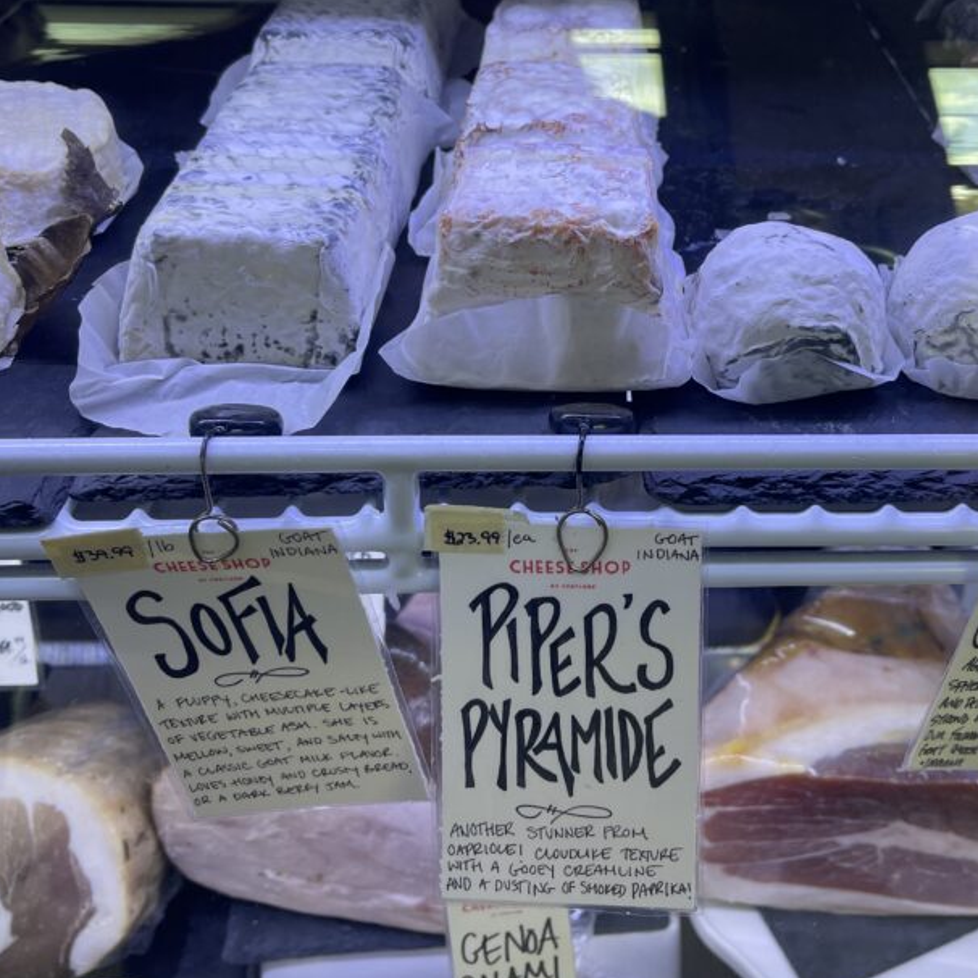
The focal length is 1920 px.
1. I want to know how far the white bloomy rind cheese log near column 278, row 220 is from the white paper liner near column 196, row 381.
about 6.7 cm
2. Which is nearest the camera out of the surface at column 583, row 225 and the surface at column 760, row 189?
the surface at column 583, row 225
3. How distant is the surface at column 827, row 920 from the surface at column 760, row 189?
about 32.4 cm
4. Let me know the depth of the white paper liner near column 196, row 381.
about 70.7 cm
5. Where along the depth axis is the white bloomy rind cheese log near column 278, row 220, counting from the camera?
about 71.5 cm
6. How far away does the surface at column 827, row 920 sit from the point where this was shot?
about 85.1 cm
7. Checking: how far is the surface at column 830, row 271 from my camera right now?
about 70.2 cm
